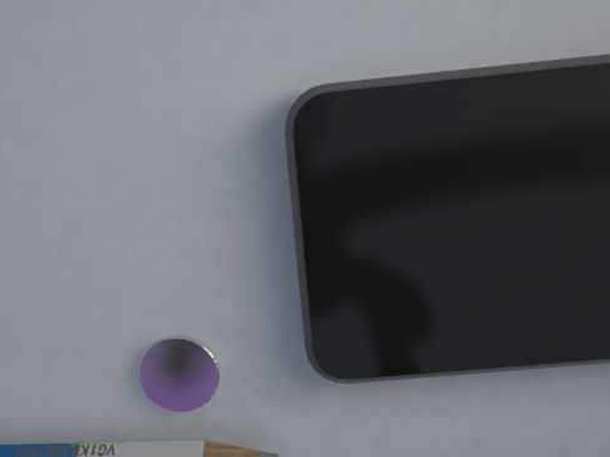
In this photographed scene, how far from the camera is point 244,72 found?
136 millimetres

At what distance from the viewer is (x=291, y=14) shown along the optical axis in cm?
13.4

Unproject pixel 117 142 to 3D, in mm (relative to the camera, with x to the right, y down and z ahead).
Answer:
(-47, -21, 139)

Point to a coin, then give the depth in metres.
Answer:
[179,374], 0.148 metres

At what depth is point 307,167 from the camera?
0.132 metres

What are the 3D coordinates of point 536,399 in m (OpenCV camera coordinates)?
(0.063, 0.046, 0.154)

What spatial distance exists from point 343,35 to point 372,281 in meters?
0.059

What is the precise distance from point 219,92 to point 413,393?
94mm

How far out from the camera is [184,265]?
14.5 centimetres

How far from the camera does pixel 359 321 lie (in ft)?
0.459

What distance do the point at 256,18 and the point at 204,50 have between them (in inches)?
0.57

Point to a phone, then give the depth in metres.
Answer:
(488, 217), 0.136 metres

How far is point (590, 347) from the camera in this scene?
14.2 centimetres

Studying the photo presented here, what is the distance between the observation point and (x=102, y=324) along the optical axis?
0.484 feet

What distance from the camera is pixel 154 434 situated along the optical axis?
154 mm
